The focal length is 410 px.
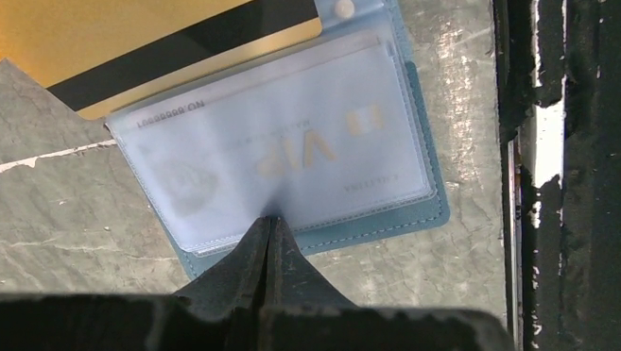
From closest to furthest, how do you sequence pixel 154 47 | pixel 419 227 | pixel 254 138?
pixel 154 47
pixel 254 138
pixel 419 227

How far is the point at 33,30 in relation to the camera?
0.331 ft

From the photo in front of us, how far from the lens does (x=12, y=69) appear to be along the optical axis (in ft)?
0.45

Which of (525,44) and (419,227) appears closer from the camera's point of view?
(525,44)

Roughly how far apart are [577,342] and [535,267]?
44mm

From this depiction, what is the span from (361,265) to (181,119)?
0.09 m

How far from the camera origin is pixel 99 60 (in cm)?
10.9

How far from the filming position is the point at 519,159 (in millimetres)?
148

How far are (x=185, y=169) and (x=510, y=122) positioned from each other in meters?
0.11

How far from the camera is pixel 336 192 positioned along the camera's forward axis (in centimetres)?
14.2

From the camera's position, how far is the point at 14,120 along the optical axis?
5.61 inches

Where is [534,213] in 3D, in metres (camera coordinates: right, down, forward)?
(0.083, 0.014, 0.155)

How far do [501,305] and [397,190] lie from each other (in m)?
0.07

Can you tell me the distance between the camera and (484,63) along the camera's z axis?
0.14 meters

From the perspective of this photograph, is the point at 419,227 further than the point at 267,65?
Yes

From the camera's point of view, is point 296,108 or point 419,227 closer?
point 296,108

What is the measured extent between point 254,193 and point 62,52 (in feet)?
0.23

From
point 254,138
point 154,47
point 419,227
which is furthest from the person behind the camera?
point 419,227

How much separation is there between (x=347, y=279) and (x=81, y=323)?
5.58 inches

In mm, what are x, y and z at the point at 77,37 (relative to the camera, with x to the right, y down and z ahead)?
(-61, -36, 104)

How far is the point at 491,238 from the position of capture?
0.16 m

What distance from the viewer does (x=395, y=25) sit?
0.13 m

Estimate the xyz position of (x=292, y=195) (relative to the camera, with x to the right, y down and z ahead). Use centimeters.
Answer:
(-0.6, 0.7, 14.2)
